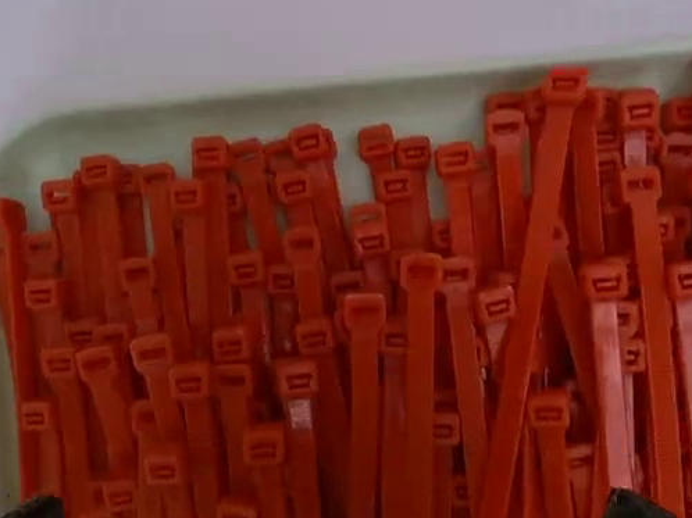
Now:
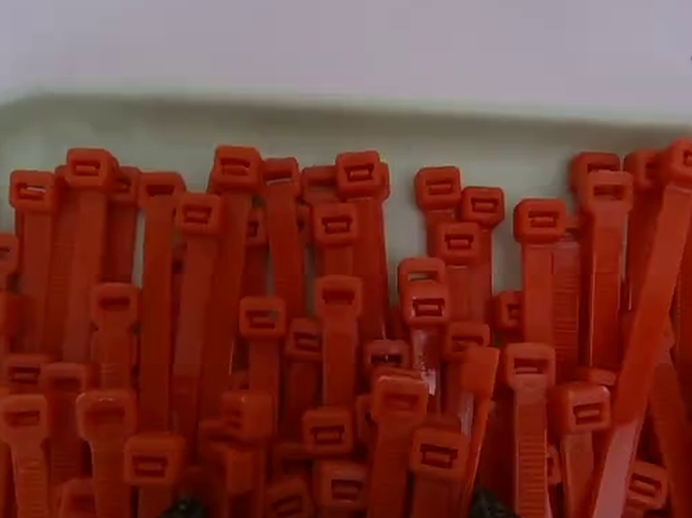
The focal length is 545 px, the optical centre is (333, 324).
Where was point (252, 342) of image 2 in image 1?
[241, 288]
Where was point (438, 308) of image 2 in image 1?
[379, 243]
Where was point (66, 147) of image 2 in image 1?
[78, 156]
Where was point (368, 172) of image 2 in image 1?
[316, 141]
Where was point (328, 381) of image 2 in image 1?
[304, 309]
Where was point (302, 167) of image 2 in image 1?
[264, 143]
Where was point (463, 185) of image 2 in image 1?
[395, 138]
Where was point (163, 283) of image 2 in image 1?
[170, 253]
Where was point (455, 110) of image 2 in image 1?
[378, 76]
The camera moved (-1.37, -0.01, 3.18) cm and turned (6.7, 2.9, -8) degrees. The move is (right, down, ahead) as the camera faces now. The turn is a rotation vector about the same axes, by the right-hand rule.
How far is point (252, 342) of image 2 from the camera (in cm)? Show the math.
Match in image 1: (241, 288)
Lens distortion: small
Without the rotation = (241, 288) rotated by (-6.7, -2.9, 8) degrees = (214, 337)
Disparity in x = 214 - 252 = -38 px
Pixels from centre = 214 - 333 = -119 px
Depth = (focal length · move right - pixels from centre · move ahead) / disparity = (545 · (-1.37) - (-119) · 3.18) / (-38) = (-746.65 - (-378.42)) / (-38) = -368.23 / (-38) = 9.7 cm
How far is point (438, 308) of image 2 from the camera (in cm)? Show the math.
Match in image 1: (379, 243)
Lens distortion: small
Without the rotation = (379, 243) rotated by (-6.7, -2.9, 8) degrees = (357, 312)
Disparity in x = 357 - 438 = -81 px
Pixels from centre = 357 - 333 = 24 px
Depth = (focal length · move right - pixels from centre · move ahead) / disparity = (545 · (-1.37) - 24 · 3.18) / (-81) = (-746.65 - 76.32) / (-81) = -822.97 / (-81) = 10.2 cm
